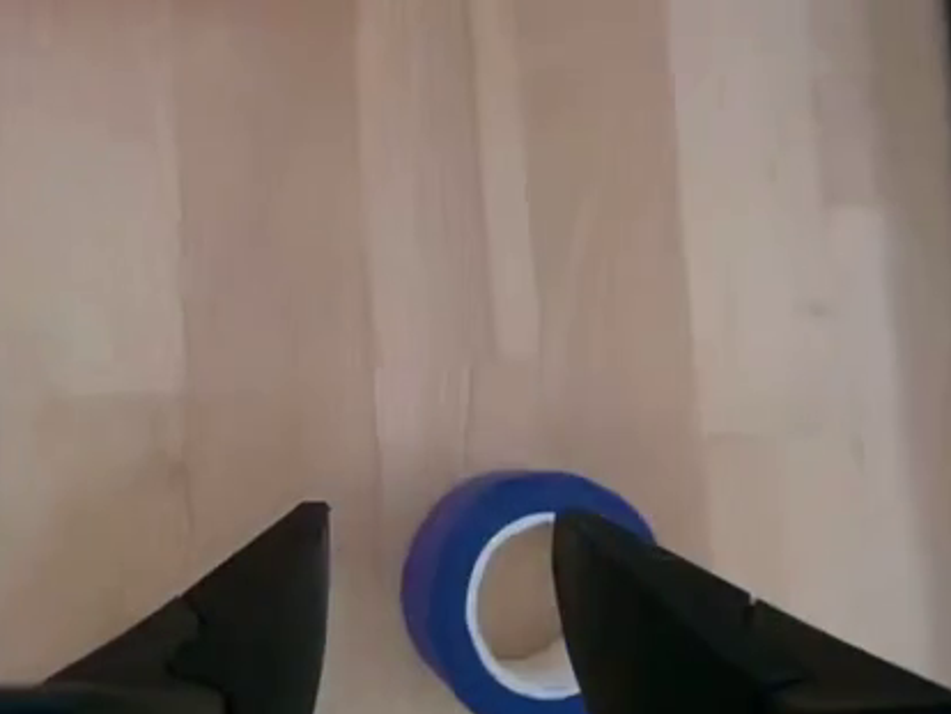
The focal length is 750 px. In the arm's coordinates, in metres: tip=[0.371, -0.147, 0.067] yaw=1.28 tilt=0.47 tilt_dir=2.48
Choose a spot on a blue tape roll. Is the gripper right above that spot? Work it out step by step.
Blue tape roll: pixel (531, 602)
Spot straight below the gripper: (364, 512)
Error right in the picture ≈ 0.043 m
Error up in the picture ≈ -0.023 m
Picture right, in the arm's axes = (cos(yaw), sin(yaw)) = (cos(1.28), sin(1.28)) = (0.287, 0.958)
Picture up, in the arm's axes = (-sin(yaw), cos(yaw)) = (-0.958, 0.287)
Move = error right × picture right + error up × picture up = 0.043 × (0.287, 0.958) + (-0.023) × (-0.958, 0.287) = (0.034, 0.035) m
New position = tip + move = (0.371, -0.147) + (0.034, 0.035) = (0.405, -0.112) m
Length of the move = √(0.034² + 0.035²) = 0.049 m
Lined up (within 0.02 m)? 0.049 ≥ 0.02, so no
